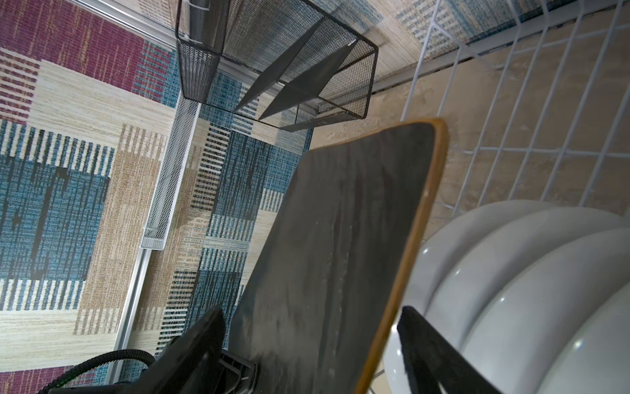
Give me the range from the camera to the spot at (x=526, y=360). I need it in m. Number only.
0.102
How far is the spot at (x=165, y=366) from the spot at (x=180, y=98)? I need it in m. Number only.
0.655
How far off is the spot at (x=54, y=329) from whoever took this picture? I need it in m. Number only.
0.550
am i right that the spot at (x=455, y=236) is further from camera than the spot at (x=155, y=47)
No.
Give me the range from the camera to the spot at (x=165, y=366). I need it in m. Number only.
0.064
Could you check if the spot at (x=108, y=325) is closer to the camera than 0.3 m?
No.
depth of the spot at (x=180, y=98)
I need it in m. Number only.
0.576
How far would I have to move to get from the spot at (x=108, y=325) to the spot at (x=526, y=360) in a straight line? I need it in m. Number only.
0.860
